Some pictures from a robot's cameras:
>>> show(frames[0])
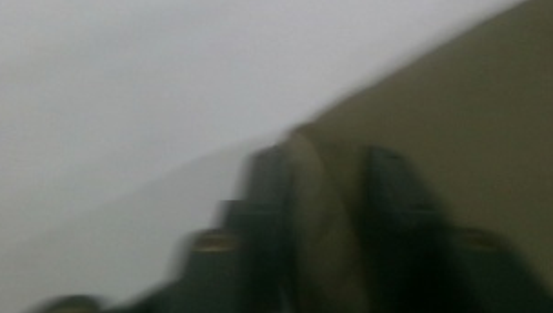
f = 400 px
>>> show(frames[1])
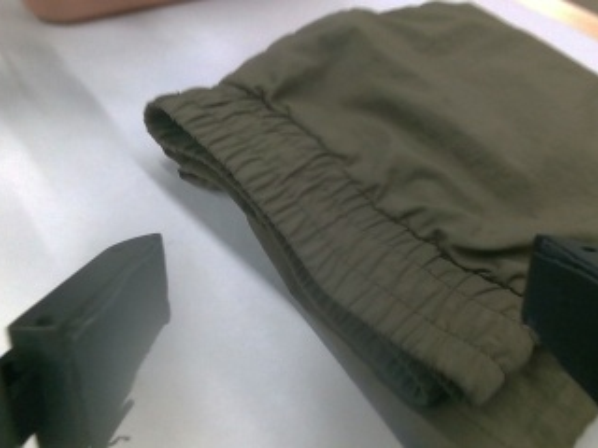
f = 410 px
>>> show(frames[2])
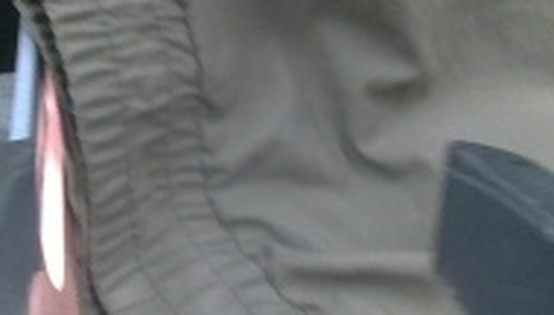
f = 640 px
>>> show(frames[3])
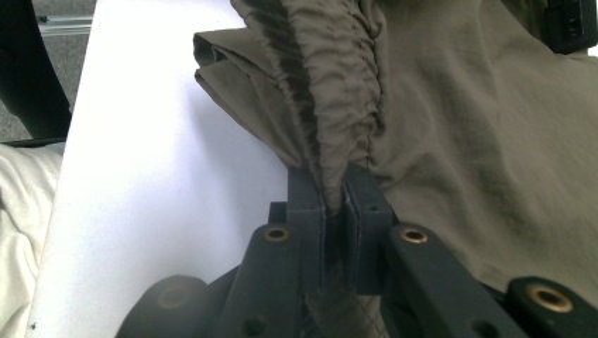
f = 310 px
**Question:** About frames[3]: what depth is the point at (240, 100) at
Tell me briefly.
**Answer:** The camera is 11.1cm from the point at (240, 100).

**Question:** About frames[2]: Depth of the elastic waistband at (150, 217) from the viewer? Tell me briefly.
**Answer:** It's 19.7cm away.

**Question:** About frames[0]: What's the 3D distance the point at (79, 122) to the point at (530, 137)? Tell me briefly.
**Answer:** I get 14.2cm.

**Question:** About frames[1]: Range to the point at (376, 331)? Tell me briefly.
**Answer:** It's 14.0cm away.

